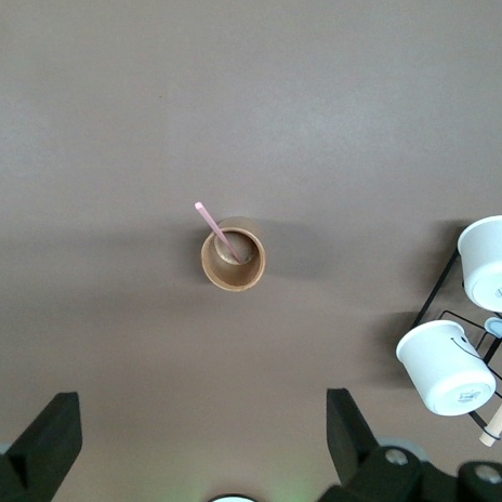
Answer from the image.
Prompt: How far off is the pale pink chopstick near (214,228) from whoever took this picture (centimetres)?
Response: about 50.2 cm

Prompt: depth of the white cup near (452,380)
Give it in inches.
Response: about 19.3 in

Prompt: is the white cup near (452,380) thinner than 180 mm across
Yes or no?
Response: yes

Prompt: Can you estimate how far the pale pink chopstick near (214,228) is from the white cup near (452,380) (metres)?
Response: about 0.333 m

